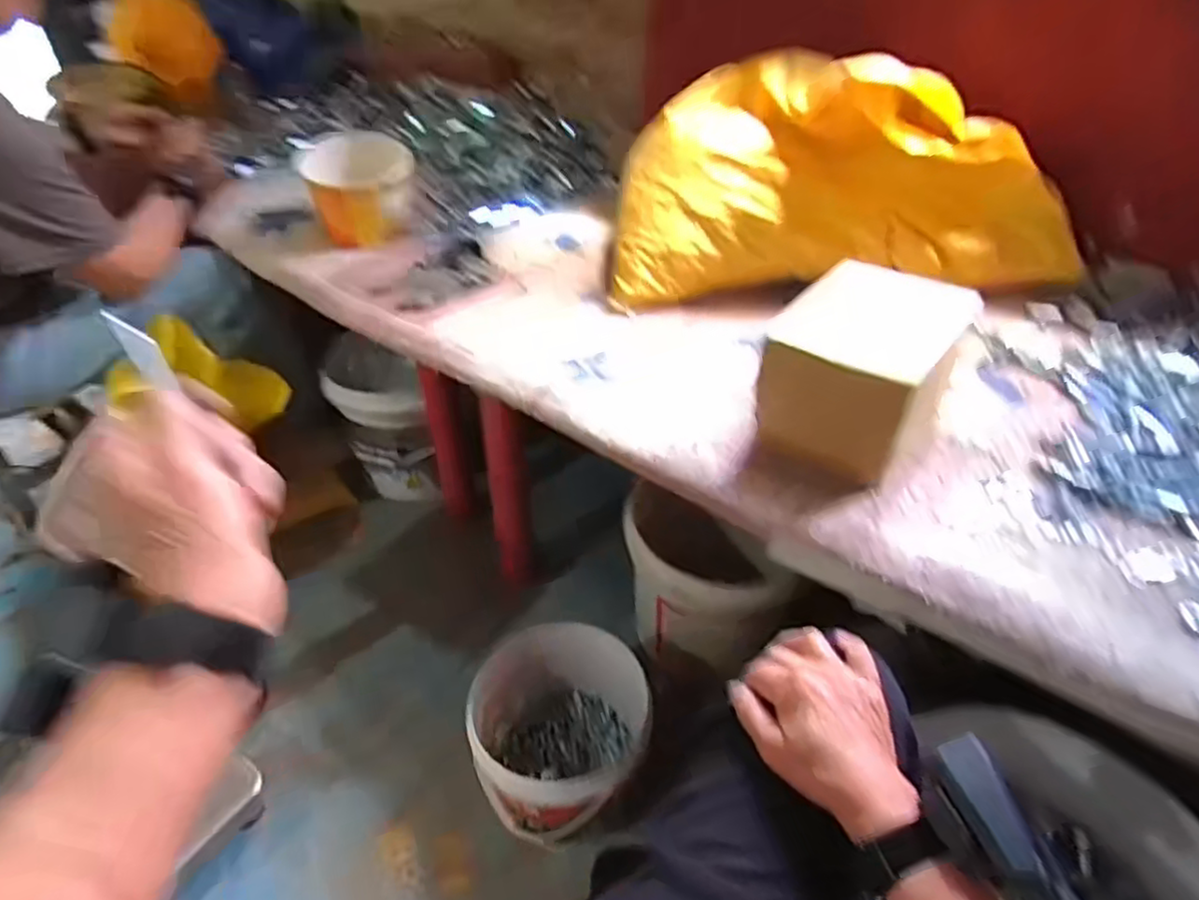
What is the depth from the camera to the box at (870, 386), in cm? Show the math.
Edge pixels: (901, 272), (808, 464)
True span across the line of sight ≈ 20.2 cm
Span in pixels = √((901 − 808)² + (464 − 272)²) = 213 px
Focal length ≈ 680 px
Distance from the camera = focal length × true span / span in pixels = 680 × 20.2 / 213 = 64.5 cm
